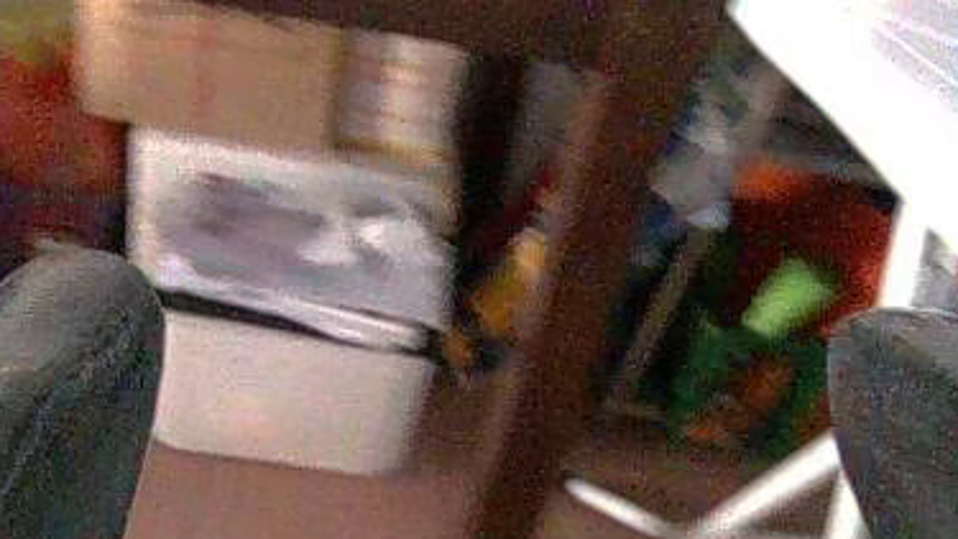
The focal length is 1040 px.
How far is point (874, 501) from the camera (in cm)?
9.5
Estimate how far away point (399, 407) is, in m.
1.101
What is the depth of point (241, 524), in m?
1.103
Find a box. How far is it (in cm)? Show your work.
Pixel: (185, 67)
Edge pixels: (77, 48), (336, 93)
Apparent size = sqrt((336 - 77)^2 + (93 - 48)^2) = 263 px
Real size ≈ 28.9 cm
Depth = focal length * real size / apparent size = 1040 * 28.9 / 263 = 114.3 cm
